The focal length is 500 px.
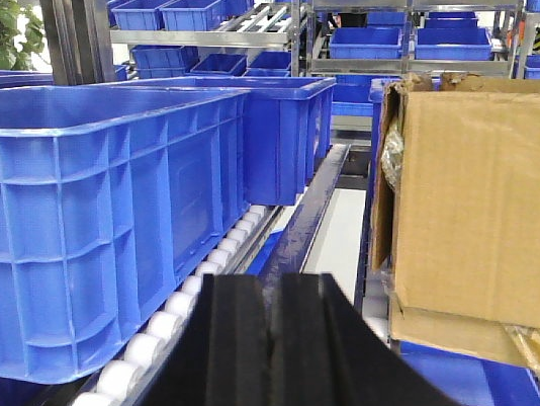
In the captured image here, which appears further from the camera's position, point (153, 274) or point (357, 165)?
point (357, 165)

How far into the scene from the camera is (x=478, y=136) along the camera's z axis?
327 millimetres

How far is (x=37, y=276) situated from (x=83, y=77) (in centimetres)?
74.6

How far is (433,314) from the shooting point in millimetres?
372

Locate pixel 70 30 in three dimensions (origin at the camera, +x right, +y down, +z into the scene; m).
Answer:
(-0.371, -0.320, 0.924)

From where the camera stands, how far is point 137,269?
383mm

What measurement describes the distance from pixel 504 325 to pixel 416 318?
58 mm

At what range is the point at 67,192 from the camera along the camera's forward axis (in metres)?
0.297

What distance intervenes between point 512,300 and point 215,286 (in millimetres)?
296

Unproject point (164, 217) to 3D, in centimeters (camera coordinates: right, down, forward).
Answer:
(-8.7, 1.2, 41.7)

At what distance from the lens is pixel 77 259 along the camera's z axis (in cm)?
31.4

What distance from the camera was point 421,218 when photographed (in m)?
0.351

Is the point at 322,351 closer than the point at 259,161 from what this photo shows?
Yes

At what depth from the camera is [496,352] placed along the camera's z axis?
366mm

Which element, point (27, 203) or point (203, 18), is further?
point (203, 18)

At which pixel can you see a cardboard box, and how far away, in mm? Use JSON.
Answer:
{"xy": [490, 211], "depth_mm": 335}

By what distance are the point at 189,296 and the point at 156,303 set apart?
5.5cm

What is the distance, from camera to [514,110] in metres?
0.318
